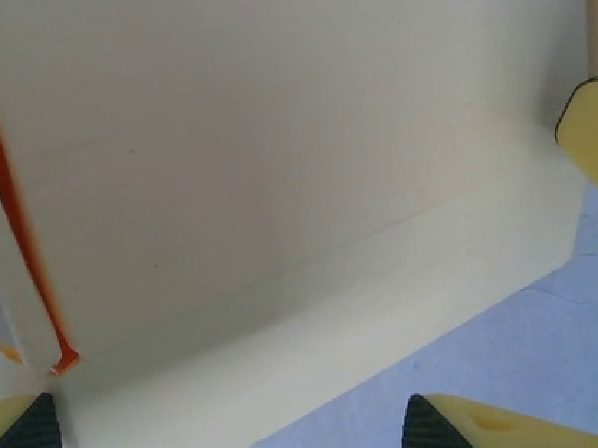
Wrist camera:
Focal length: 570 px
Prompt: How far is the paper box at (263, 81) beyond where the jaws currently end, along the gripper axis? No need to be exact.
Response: ~3 centimeters

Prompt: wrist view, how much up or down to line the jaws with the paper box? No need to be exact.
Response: up 5 centimeters

